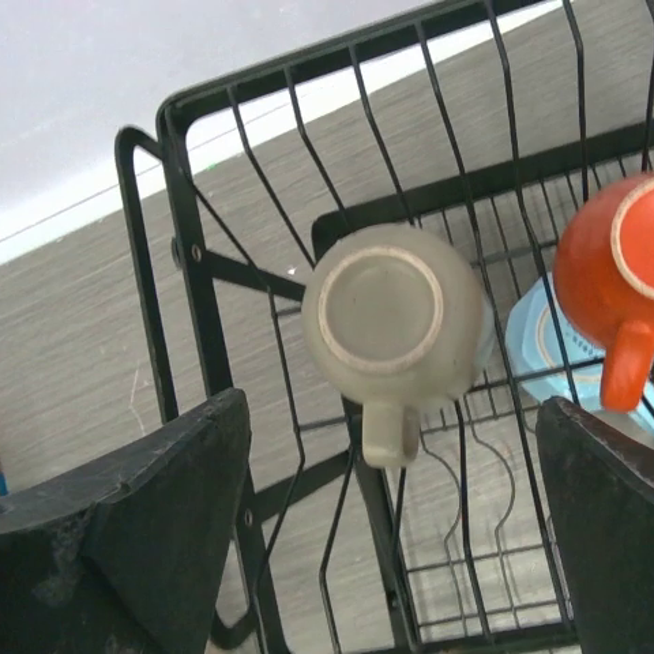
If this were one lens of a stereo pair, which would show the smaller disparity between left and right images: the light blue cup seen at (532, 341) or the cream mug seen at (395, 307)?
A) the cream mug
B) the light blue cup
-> B)
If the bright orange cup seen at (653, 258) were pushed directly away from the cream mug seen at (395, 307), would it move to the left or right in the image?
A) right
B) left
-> A)
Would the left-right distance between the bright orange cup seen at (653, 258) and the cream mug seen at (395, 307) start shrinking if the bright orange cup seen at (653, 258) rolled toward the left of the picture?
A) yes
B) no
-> A)
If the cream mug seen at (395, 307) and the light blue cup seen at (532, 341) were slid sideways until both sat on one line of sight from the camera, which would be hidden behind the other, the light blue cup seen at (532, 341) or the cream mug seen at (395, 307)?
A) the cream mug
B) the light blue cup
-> B)
